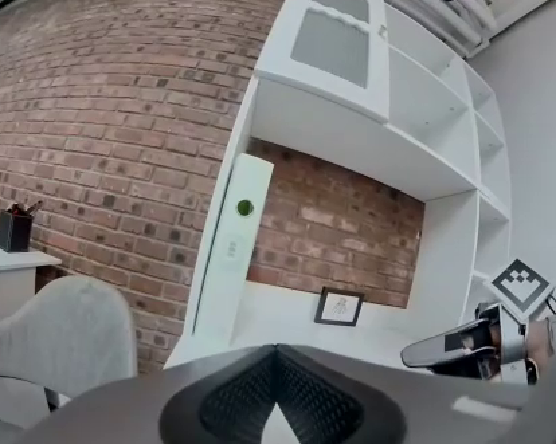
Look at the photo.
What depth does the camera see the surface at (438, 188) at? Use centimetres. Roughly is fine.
Depth: 58 centimetres.
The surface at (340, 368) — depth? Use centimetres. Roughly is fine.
7 centimetres, roughly.
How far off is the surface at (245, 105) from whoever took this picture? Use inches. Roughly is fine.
14 inches, roughly.
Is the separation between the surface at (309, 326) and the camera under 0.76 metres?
yes
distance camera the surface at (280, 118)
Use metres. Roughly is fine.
It's 0.50 metres away.
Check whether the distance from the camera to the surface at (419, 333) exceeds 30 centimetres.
yes
